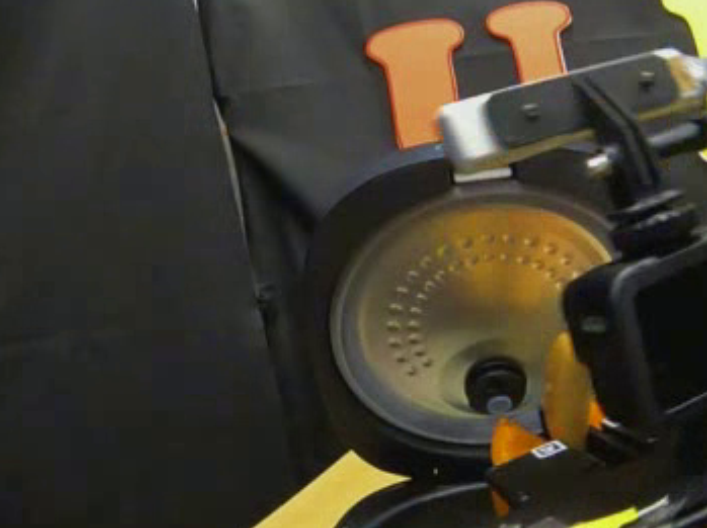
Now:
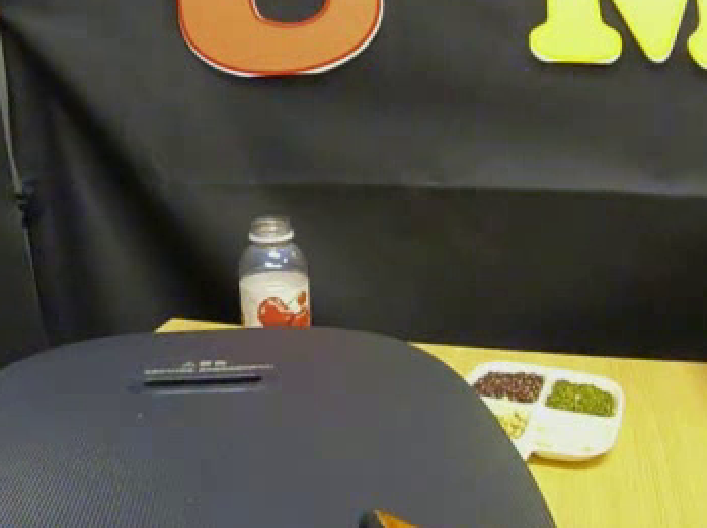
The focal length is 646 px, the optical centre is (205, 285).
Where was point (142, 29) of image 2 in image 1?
[365, 149]
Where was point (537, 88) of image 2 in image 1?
[706, 186]
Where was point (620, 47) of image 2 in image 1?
out of view
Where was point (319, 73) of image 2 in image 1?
hidden
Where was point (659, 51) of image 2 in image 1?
out of view
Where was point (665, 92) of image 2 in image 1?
out of view
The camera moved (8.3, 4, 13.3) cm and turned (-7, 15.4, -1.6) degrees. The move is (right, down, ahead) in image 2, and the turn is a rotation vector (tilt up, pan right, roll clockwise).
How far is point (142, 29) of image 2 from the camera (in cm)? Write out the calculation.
Match in image 1: (365, 149)
Lens distortion: too large to triangulate
Depth by eye ≈ 78.8 cm
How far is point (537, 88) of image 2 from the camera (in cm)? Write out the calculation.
Match in image 1: (706, 186)
Lens distortion: too large to triangulate
Depth by eye ≈ 62.3 cm
